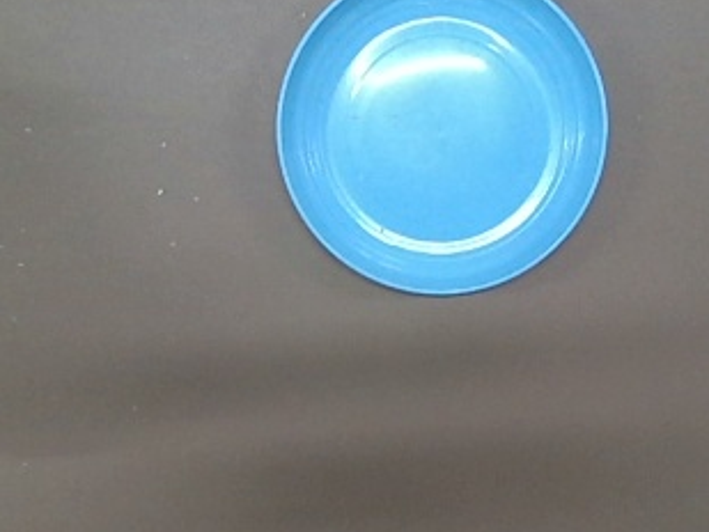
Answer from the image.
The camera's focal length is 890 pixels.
How far is it from the spot at (629, 338) over to the spot at (535, 127) in inches?

Measured in 3D, the distance from the spot at (629, 338) to the spot at (535, 127) is 5.9 inches.

Where along the depth axis is the spot at (705, 202), counting from the camera in inches?

In this image, the depth of the spot at (705, 202) is roughly 22.0 inches.

How far from the camera would you say the spot at (239, 498) is in inches?

The spot at (239, 498) is at a depth of 23.4 inches.

